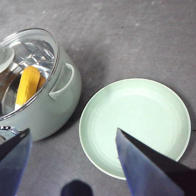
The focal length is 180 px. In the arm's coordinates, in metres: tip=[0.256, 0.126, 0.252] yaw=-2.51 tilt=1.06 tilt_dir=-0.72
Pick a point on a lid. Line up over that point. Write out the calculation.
Lid: pixel (1, 81)
Going straight down, the gripper lands at: (124, 193)
Offset right in the image ≈ -0.260 m
Offset up in the image ≈ 0.261 m
Image right, in the arm's axes = (cos(yaw), sin(yaw)) = (cos(-2.51), sin(-2.51)) = (-0.807, -0.590)
Image up, in the arm's axes = (-sin(yaw), cos(yaw)) = (0.590, -0.807)
Move = offset right × image right + offset up × image up = -0.260 × (-0.807, -0.590) + 0.261 × (0.590, -0.807) = (0.364, -0.057) m
New position = tip + move = (0.256, 0.126) + (0.364, -0.057) = (0.620, 0.069) m
Length of the move = √(0.364² + (-0.057)²) = 0.368 m
Lined up already (within 0.02 m)? 0.368 ≥ 0.02, so no
